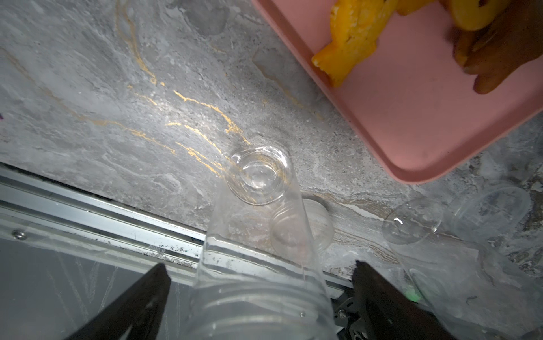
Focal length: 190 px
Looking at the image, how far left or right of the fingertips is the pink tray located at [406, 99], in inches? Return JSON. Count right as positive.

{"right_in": 4.2}

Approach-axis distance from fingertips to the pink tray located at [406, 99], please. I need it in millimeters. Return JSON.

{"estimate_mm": 89}

